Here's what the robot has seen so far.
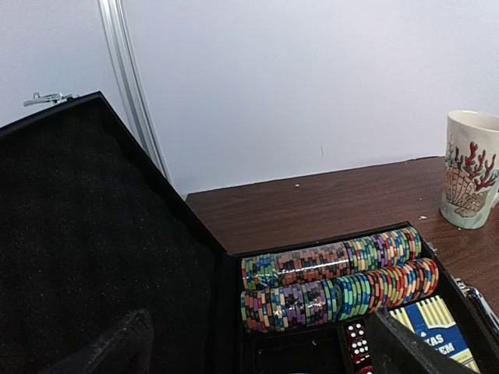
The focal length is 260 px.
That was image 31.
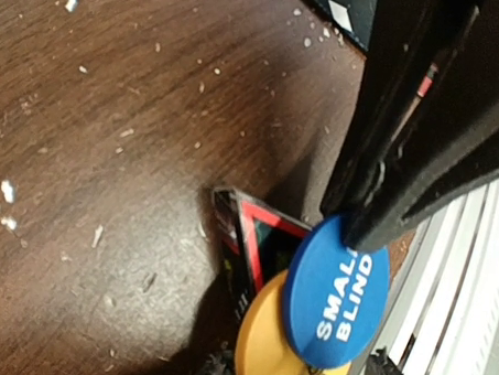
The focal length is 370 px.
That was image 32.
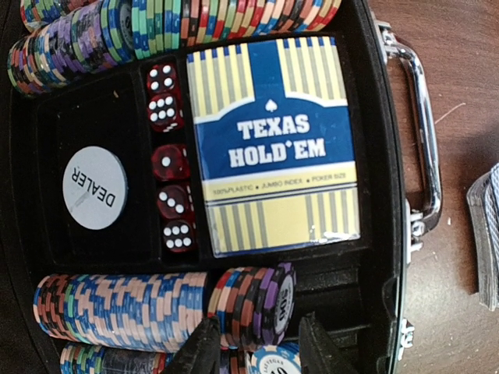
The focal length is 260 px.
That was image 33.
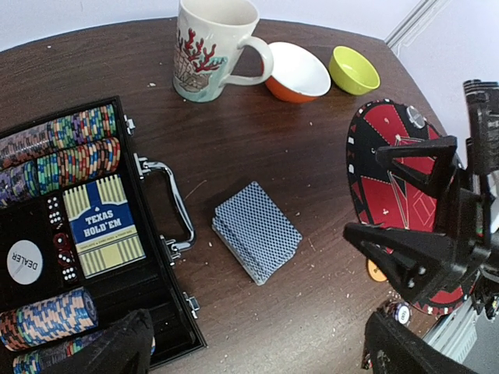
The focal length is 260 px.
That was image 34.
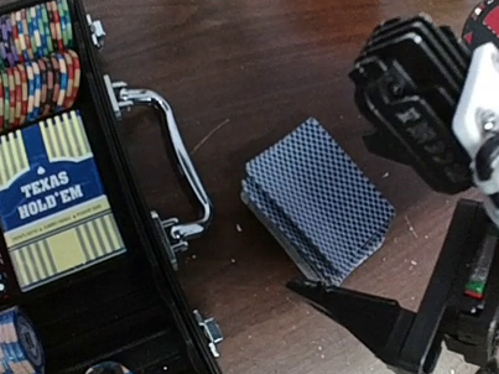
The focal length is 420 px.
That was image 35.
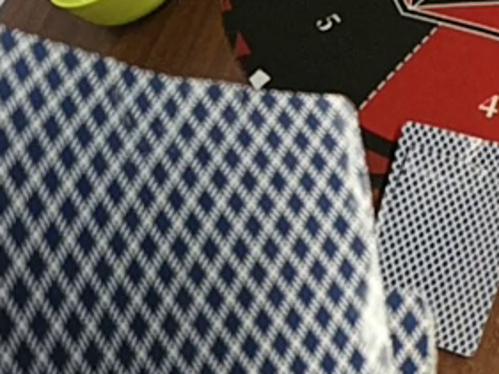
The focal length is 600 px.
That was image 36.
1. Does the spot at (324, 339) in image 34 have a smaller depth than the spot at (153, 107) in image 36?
No.
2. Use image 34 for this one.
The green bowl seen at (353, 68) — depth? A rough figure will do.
Roughly 49 cm.
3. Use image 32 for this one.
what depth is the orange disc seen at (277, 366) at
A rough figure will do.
Roughly 9 cm.
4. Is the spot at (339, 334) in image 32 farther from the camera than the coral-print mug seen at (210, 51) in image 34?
No.
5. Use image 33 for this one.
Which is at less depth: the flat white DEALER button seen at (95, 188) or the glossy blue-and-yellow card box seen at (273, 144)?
The glossy blue-and-yellow card box.
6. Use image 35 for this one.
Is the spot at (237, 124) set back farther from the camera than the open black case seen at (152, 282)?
Yes.
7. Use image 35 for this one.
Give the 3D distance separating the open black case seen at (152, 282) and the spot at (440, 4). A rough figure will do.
Roughly 40 cm.
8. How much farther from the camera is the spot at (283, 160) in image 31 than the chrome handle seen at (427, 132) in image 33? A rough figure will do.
35 cm.
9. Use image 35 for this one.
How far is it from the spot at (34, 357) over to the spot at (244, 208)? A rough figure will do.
Roughly 16 cm.
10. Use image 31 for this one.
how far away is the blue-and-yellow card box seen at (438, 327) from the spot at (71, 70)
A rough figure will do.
Roughly 57 cm.
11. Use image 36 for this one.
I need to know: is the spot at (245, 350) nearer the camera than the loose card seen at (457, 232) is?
Yes.
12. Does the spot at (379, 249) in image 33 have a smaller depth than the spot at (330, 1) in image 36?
Yes.
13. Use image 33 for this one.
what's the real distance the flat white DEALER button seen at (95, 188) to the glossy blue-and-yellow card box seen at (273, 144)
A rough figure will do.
Roughly 10 cm.
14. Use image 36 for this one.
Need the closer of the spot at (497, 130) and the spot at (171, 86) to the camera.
The spot at (171, 86).
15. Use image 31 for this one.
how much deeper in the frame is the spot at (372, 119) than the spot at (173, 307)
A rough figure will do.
Roughly 26 cm.
